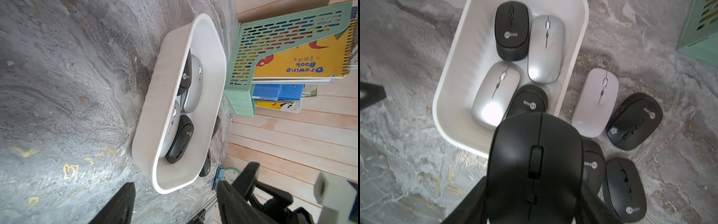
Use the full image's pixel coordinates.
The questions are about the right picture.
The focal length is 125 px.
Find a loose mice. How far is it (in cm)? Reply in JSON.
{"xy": [595, 103], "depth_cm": 20.4}
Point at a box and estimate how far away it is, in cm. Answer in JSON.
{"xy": [447, 81], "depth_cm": 17.0}
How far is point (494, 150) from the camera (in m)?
0.07
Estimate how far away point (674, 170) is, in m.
0.23
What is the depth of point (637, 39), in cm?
23.3
